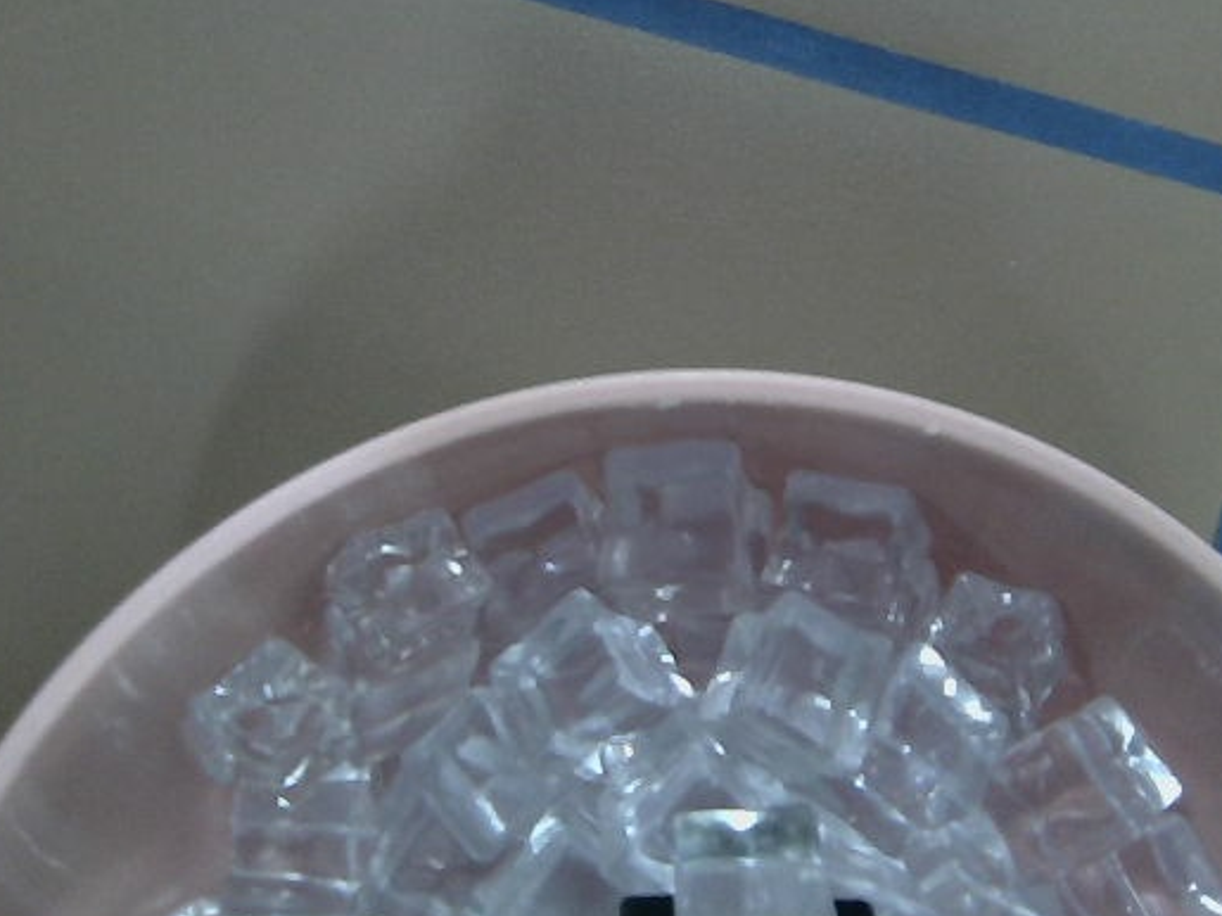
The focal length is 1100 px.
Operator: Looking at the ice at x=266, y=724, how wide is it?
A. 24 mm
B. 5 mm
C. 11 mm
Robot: A
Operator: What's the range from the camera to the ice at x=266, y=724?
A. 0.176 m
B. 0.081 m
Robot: A
